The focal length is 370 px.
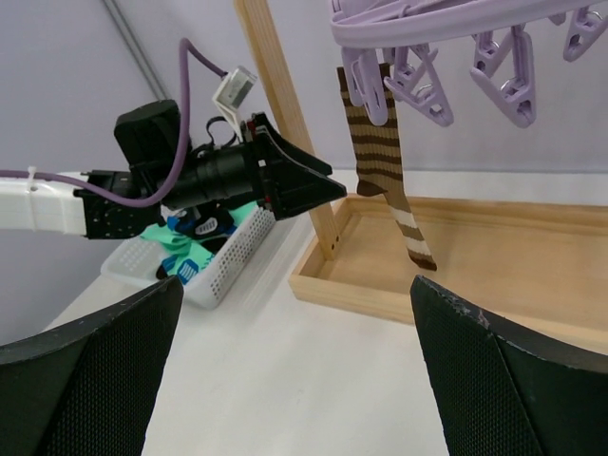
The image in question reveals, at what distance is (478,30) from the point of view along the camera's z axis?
21.9cm

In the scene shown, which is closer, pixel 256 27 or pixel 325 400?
pixel 256 27

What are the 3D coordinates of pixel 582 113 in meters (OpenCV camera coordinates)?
(0.479, -0.202, 0.632)

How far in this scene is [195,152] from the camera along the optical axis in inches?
16.36

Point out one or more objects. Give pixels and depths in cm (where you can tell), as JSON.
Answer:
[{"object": "sock", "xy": [380, 142], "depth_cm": 46.0}, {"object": "hanger", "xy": [427, 24]}]

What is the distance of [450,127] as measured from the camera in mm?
756

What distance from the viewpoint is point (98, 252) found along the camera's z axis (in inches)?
37.69

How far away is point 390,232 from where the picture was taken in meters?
0.693

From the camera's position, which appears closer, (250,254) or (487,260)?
(487,260)

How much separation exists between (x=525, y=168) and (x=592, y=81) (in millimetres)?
188

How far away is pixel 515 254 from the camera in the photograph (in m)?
0.574

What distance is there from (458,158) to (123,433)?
81.8cm

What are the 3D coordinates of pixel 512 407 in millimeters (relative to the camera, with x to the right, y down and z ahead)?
(44, 37, 78)

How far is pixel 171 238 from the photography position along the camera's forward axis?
0.712 m

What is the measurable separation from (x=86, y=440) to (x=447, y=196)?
73.6 cm

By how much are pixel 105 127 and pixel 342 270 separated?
0.719 meters

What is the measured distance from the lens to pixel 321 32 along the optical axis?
742 mm

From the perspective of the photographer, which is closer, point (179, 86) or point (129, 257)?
point (129, 257)
